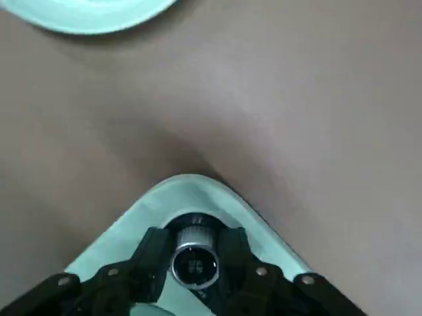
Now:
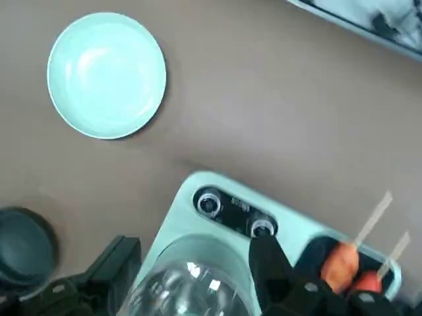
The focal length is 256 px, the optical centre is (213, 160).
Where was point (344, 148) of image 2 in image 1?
out of view
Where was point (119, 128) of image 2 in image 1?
[73, 15]
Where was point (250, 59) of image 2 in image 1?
out of view
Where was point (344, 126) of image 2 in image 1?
out of view
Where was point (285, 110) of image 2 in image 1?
[407, 121]
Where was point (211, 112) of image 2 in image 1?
[273, 64]
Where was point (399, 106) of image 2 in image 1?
out of view
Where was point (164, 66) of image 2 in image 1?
out of view
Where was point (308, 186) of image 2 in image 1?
[379, 267]
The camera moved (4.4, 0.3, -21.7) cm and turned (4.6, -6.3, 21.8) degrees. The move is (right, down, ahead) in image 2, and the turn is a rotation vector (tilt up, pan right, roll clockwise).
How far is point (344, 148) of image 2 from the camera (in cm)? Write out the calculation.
Same point in image 1: out of view, so can't triangulate
Depth by eye: about 40.8 cm
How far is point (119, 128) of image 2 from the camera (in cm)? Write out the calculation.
Same point in image 1: (73, 15)
Lens distortion: small
Without the rotation = (73, 15) rotated by (-4.6, 6.3, -21.8) degrees = (75, 99)
Disparity in x = 75 - 119 = -44 px
Pixels from centre = 75 - 213 = -138 px
Depth = (focal length * move right - pixels from centre * move ahead) / disparity = (256 * 4.4 - (-138) * (-21.7)) / (-44) = (1126.4 - 2994.6) / (-44) = -1868.2 / (-44) = 42.5 cm
